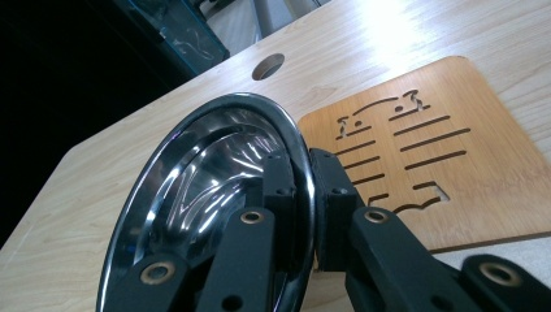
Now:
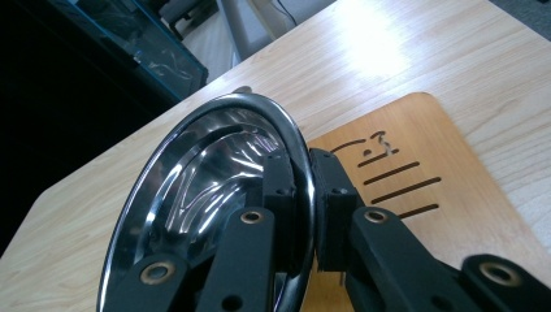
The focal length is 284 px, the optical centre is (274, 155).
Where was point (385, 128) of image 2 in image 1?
[418, 87]
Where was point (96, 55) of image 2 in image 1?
[124, 26]
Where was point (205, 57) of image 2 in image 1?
[228, 40]
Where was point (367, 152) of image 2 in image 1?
[398, 108]
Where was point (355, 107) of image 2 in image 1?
[389, 70]
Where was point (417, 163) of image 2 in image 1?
[448, 116]
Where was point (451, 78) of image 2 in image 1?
[488, 44]
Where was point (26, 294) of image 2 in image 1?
[58, 232]
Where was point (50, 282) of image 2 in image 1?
[80, 223]
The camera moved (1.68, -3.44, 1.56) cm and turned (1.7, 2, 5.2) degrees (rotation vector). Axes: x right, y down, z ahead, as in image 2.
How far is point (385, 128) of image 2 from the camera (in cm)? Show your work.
In image 1: (418, 87)
Lens distortion: small
With the camera's turn undone = (418, 87) rotated by (-1.7, -2, -5.2) degrees = (399, 85)
Shift in y = 85 − 128 = -43 px
Pixels from centre = 85 − 155 = -70 px
Depth = (focal length × move down − pixels from centre × move ahead) / shift = (284 × (-3.44) − (-70) × 1.56) / (-43) = (-976.96 − (-109.2)) / (-43) = -867.76 / (-43) = 20.2 cm
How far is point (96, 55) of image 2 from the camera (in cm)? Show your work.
In image 1: (124, 26)
Lens distortion: small
With the camera's turn undone = (124, 26) rotated by (-1.7, -2, -5.2) degrees = (102, 48)
Shift in y = 48 − 55 = -7 px, too small to triangulate
Depth by eye ≈ 119.7 cm
